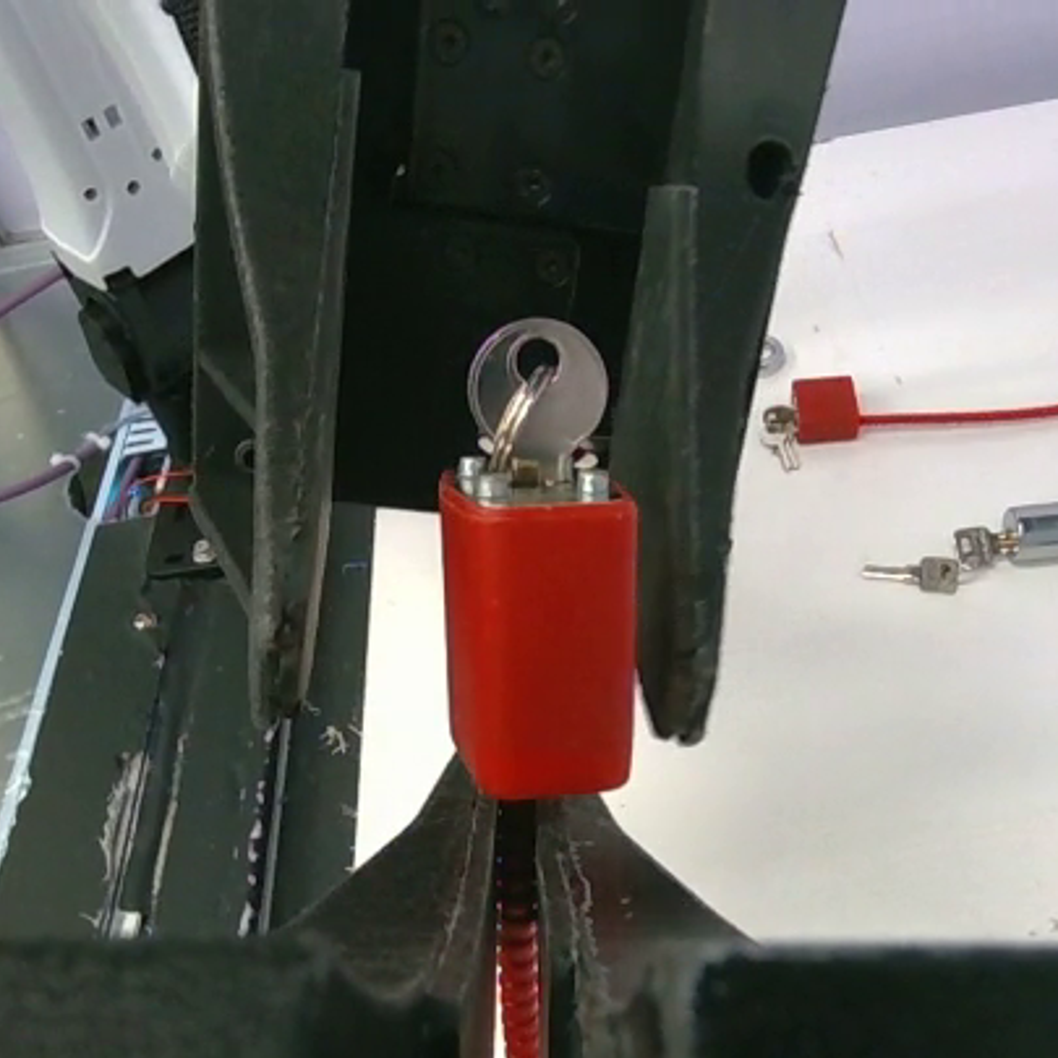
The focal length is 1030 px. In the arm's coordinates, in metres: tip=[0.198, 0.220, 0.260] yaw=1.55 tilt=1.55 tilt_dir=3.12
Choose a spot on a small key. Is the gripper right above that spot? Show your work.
Small key: at (939, 573)
Spot straight below the gripper: (522, 766)
Offset right in the image ≈ 0.150 m
Offset up in the image ≈ 0.233 m
Image right, in the arm's axes = (cos(yaw), sin(yaw)) = (cos(1.55), sin(1.55)) = (0.021, 1.000)
Image up, in the arm's axes = (-sin(yaw), cos(yaw)) = (-1.000, 0.021)
Move = offset right × image right + offset up × image up = 0.150 × (0.021, 1.000) + 0.233 × (-1.000, 0.021) = (-0.230, 0.155) m
New position = tip + move = (0.198, 0.220) + (-0.230, 0.155) = (-0.032, 0.375) m
Length of the move = √((-0.230)² + 0.155²) = 0.277 m
Lined up (within 0.02 m)? 0.277 ≥ 0.02, so no
